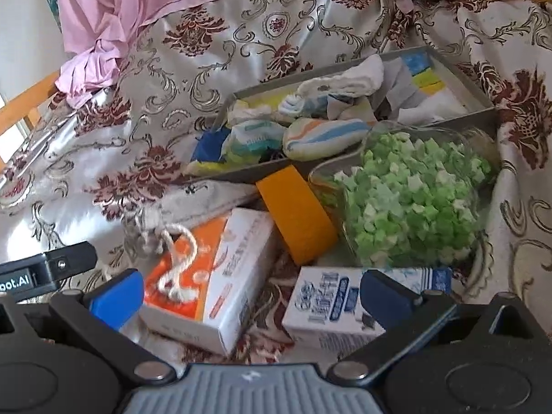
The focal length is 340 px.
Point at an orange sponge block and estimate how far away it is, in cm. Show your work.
Location: (307, 230)
Edges: (276, 225), (319, 203)
Apparent span = √((319 - 276)² + (225 - 203)²) = 48 px
True span ≈ 4.0 cm
Depth = focal length · true span / apparent span = 340 · 4.0 / 48 = 28.3 cm
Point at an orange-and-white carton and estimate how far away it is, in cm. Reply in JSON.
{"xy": [229, 271], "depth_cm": 25.3}
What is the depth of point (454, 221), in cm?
21.1
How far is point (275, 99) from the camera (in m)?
0.548
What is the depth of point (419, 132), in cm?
27.7
